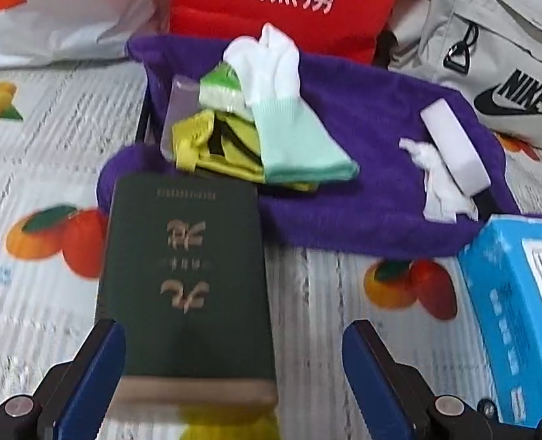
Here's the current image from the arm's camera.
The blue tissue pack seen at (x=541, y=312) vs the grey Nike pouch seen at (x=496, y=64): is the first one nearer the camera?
yes

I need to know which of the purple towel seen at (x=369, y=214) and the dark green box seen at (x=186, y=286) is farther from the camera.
Of the purple towel seen at (x=369, y=214) and the dark green box seen at (x=186, y=286), the camera is farther from the purple towel.

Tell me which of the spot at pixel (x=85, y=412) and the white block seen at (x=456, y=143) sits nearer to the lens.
In this photo, of the spot at pixel (x=85, y=412) and the white block seen at (x=456, y=143), the one closer to the camera is the spot at pixel (x=85, y=412).

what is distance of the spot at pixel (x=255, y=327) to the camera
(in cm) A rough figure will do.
The z-distance from the camera to the spot at pixel (x=255, y=327) is 17 centimeters.

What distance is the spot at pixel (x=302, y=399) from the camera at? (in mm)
Looking through the camera, the spot at pixel (x=302, y=399) is about 215 millimeters away.

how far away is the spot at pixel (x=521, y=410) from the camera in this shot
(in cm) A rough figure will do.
The camera is separated from the spot at pixel (x=521, y=410) by 21 centimeters.

